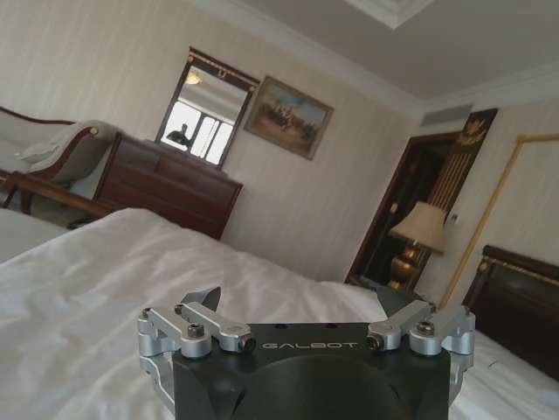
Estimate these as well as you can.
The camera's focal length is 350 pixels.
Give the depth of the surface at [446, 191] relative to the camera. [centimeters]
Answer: 288.3cm.
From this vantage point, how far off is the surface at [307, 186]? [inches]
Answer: 146.6in.
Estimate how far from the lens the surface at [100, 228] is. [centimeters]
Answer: 108.8cm.
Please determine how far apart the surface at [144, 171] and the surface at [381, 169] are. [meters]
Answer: 2.467m.
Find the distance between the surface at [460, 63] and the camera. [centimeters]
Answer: 278.3cm.
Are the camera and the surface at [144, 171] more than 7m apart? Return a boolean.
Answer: False
